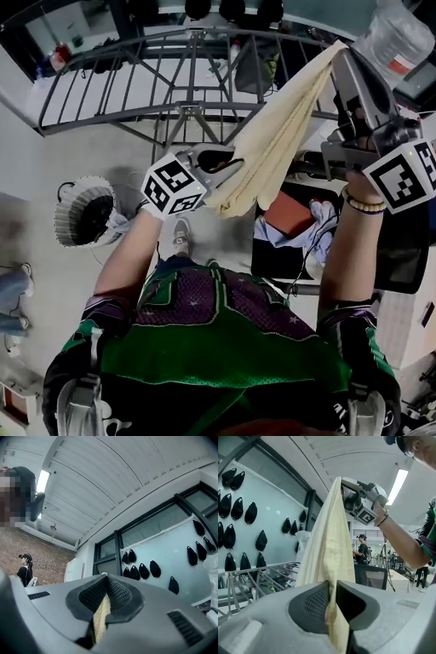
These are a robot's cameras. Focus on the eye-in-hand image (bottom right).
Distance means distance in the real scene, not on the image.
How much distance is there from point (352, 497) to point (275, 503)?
4.067ft

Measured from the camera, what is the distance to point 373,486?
169 millimetres

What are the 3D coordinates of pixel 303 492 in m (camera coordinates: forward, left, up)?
(1.513, 0.592, 1.308)

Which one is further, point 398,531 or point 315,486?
point 315,486

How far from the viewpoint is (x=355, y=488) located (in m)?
0.185

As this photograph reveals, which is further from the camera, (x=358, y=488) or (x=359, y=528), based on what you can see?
(x=359, y=528)

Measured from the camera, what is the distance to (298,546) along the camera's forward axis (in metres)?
1.440

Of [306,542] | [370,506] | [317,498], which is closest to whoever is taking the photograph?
[370,506]

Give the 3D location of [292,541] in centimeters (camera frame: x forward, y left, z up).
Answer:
(131.8, 65.3, 7.2)

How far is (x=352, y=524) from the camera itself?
685.5 cm

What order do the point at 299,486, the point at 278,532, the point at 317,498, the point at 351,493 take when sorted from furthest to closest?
the point at 317,498, the point at 299,486, the point at 278,532, the point at 351,493

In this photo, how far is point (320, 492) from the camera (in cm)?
171.3

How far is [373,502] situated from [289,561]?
56.56 inches

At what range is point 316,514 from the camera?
6.848 feet

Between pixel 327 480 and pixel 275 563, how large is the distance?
2143 mm

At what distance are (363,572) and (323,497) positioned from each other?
7.109 ft

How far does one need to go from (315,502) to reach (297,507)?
2.843ft

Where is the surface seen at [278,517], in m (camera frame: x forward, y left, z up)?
(1.002, 0.785, 0.444)

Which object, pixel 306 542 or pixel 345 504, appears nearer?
pixel 345 504

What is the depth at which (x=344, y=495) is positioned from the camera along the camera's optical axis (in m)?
0.212

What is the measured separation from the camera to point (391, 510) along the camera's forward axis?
2.083 metres

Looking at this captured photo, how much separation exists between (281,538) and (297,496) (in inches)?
40.08

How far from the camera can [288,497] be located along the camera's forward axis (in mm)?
1102
